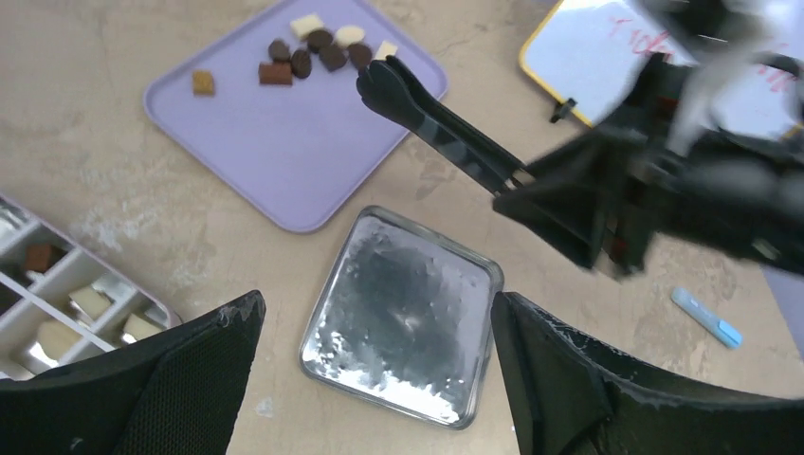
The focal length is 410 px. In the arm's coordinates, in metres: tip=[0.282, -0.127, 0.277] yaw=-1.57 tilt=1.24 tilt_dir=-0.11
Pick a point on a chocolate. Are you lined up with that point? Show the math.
Chocolate: pixel (300, 59)
Where the gripper would land if lowered vertically: (307, 359)
Gap right in the picture: about -0.043 m
Gap up in the picture: about 0.323 m
Picture right, in the arm's axes = (cos(yaw), sin(yaw)) = (cos(-1.57), sin(-1.57)) = (0.001, -1.000)
Picture up, in the arm's axes = (-sin(yaw), cos(yaw)) = (1.000, 0.001)
Move = gap right * picture right + gap up * picture up = -0.043 * (0.001, -1.000) + 0.323 * (1.000, 0.001) = (0.323, 0.043) m
Goal = tip + move = (0.282, -0.127) + (0.323, 0.043) = (0.605, -0.084) m
Length of the move = sqrt(0.323^2 + 0.043^2) = 0.326 m
Lined up (within 0.02 m)? 0.326 >= 0.02, so no
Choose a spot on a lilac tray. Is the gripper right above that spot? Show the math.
Lilac tray: pixel (294, 142)
Where the gripper would land if lowered vertically: (307, 359)
Gap right in the picture: about -0.037 m
Gap up in the picture: about 0.224 m
Picture right, in the arm's axes = (cos(yaw), sin(yaw)) = (cos(-1.57), sin(-1.57)) = (0.001, -1.000)
Picture up, in the arm's axes = (-sin(yaw), cos(yaw)) = (1.000, 0.001)
Move = gap right * picture right + gap up * picture up = -0.037 * (0.001, -1.000) + 0.224 * (1.000, 0.001) = (0.224, 0.037) m
Goal = tip + move = (0.282, -0.127) + (0.224, 0.037) = (0.506, -0.090) m
Length of the move = sqrt(0.224^2 + 0.037^2) = 0.227 m
Lined up (within 0.02 m)? 0.227 >= 0.02, so no
